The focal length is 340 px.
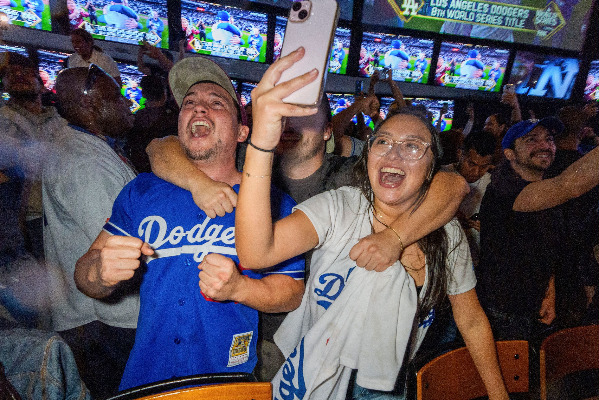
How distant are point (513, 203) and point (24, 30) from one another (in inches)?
261

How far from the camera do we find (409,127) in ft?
4.42

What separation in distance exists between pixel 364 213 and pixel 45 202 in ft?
6.22

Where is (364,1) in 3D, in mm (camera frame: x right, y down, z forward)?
(1208, -3585, 6278)

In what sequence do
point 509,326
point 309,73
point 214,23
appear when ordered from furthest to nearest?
point 214,23, point 509,326, point 309,73

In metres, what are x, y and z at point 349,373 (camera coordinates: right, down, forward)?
(0.19, 0.66, 1.25)

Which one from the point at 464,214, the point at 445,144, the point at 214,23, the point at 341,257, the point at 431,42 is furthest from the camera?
the point at 431,42

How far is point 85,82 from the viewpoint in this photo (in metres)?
2.23

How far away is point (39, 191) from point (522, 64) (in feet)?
27.8

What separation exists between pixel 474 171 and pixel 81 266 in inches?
122

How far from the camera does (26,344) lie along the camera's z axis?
1.66m

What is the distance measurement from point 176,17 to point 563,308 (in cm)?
645

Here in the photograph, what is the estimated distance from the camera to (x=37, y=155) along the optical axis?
111 inches

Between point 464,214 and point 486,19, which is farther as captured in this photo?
point 486,19

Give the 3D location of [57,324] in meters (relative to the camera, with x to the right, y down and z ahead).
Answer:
(-1.46, 0.76, 2.15)

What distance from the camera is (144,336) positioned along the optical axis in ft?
4.69

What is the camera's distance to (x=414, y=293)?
48.4 inches

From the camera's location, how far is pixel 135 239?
3.94ft

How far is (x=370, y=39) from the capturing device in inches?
255

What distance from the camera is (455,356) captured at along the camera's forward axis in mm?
1315

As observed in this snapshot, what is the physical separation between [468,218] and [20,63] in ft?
14.5

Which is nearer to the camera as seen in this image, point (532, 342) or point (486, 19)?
point (532, 342)

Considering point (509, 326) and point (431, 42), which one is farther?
point (431, 42)
